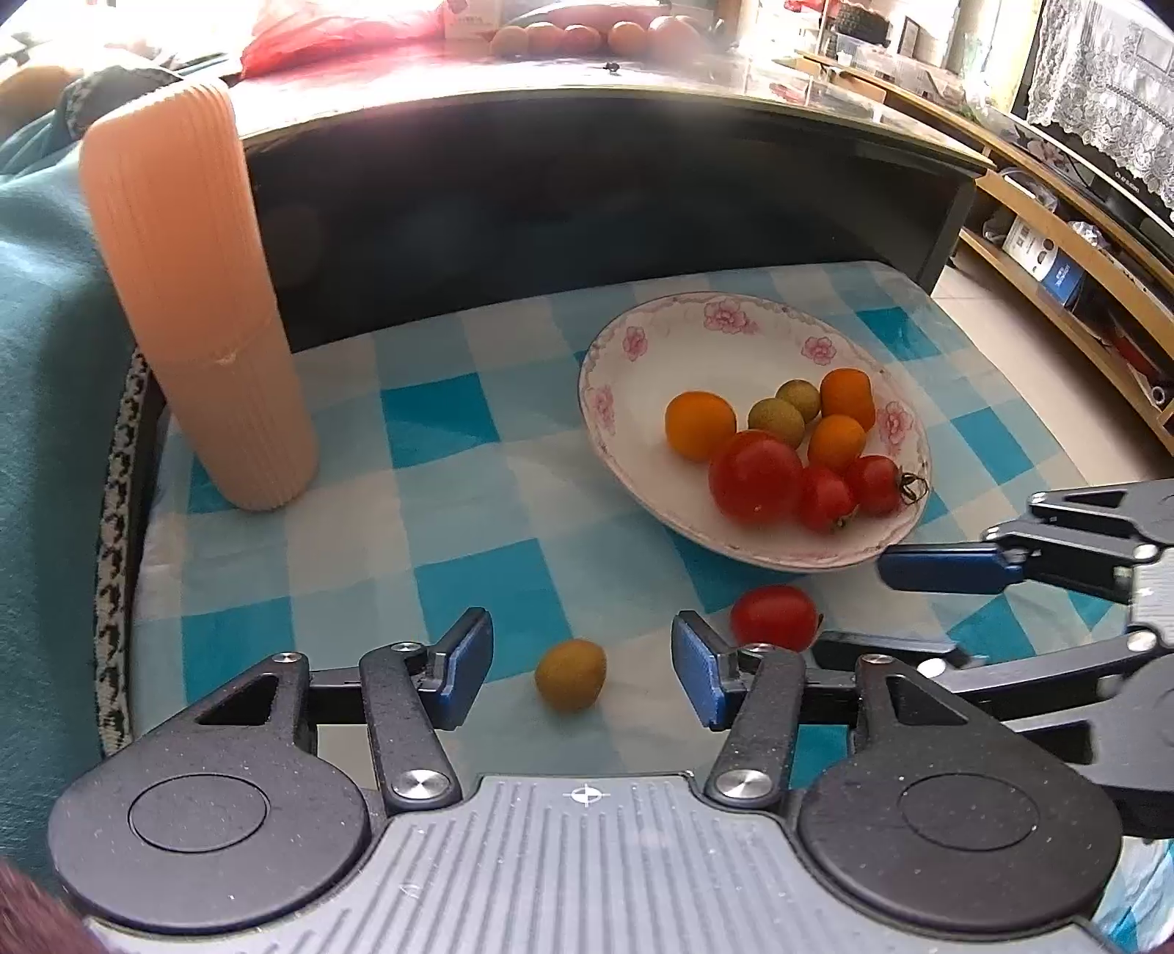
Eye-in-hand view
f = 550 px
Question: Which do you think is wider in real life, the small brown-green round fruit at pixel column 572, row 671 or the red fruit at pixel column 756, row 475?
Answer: red fruit

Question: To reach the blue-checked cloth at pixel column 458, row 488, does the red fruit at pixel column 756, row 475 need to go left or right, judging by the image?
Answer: left

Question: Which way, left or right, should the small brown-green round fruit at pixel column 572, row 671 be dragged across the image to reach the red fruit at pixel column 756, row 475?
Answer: right

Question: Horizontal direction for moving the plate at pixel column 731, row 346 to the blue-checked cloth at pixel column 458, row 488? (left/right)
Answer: left

